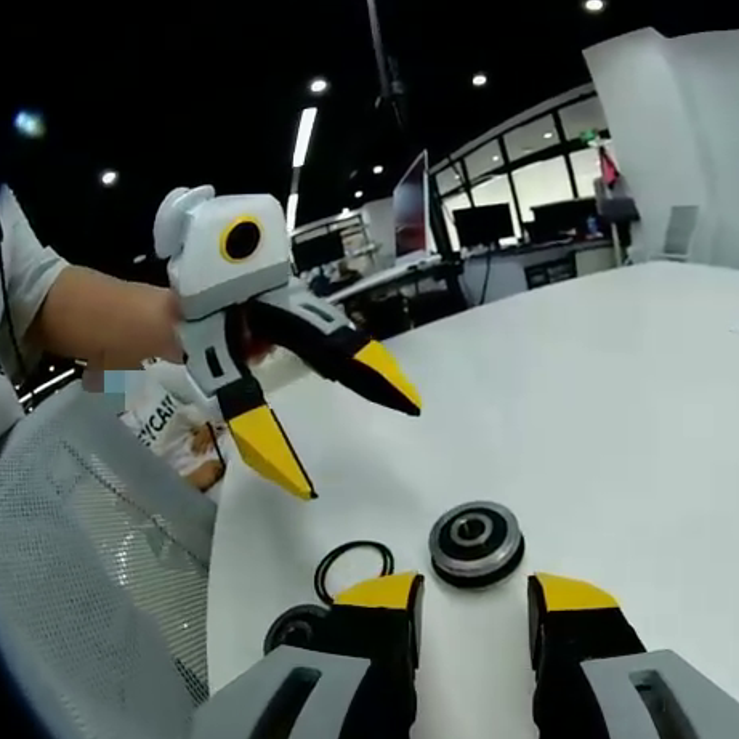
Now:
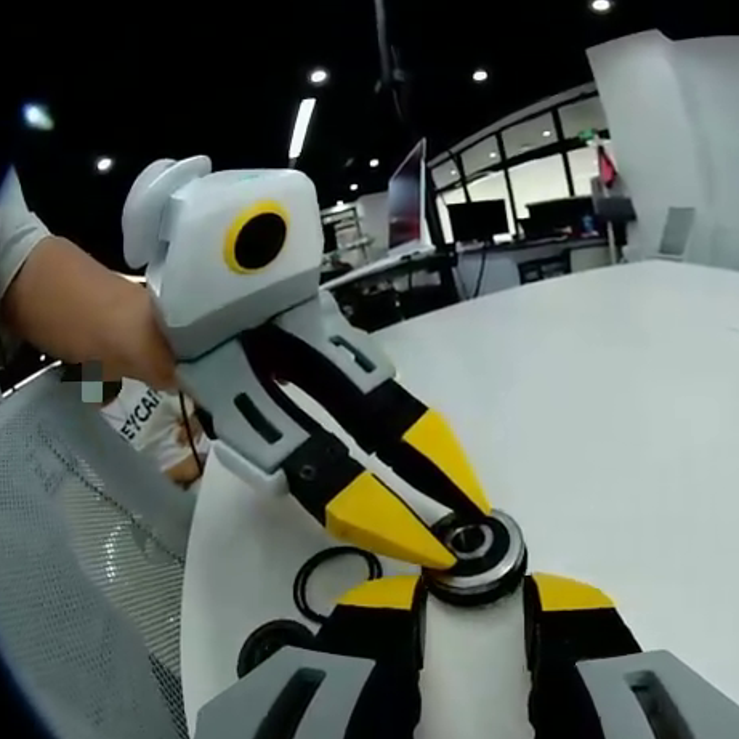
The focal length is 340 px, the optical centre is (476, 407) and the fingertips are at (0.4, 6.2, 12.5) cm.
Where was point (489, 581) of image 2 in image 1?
[489, 565]
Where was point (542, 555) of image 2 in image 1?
[546, 554]
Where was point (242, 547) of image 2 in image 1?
[267, 541]
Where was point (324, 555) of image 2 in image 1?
[343, 549]
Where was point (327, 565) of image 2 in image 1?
[346, 557]
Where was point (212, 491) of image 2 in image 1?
[235, 487]
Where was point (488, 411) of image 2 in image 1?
[492, 414]
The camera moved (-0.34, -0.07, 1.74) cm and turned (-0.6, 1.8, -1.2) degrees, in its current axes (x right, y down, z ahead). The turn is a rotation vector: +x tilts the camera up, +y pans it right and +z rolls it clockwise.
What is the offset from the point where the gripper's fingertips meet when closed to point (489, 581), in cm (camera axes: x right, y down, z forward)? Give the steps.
Same point in image 1: (489, 565)
Lens distortion: too large to triangulate
Estimated depth: about 10.8 cm
Right of the camera: about 0.5 cm
Down from the camera: about 6.1 cm
Offset = (right, down, depth) - fingertips = (0.5, 6.1, 10.8) - (0.4, 6.2, 12.5) = (0.1, -0.1, -1.7) cm
Would the fingertips close on that exact spot? yes
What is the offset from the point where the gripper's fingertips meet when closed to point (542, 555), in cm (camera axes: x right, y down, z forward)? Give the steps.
Same point in image 1: (546, 554)
Lens distortion: too large to triangulate
Estimated depth: about 13.2 cm
Right of the camera: about 2.8 cm
Down from the camera: about 6.3 cm
Offset = (right, down, depth) - fingertips = (2.8, 6.3, 13.2) - (0.4, 6.2, 12.5) = (2.4, 0.1, 0.7) cm
Would the fingertips close on that exact spot? maybe
